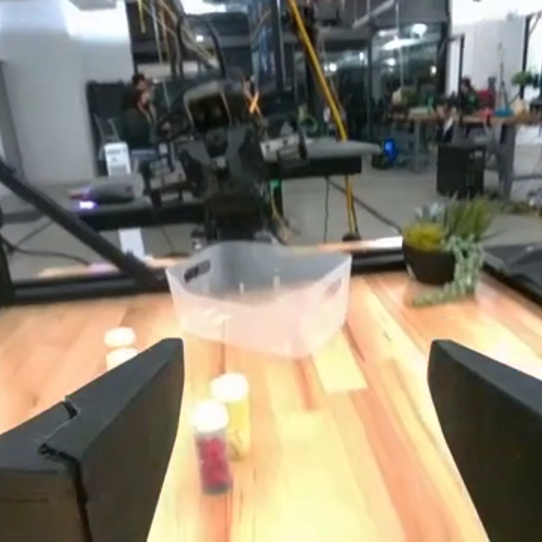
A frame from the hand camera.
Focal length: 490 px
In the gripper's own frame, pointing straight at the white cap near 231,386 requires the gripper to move down.
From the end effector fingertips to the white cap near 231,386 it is 277 millimeters.
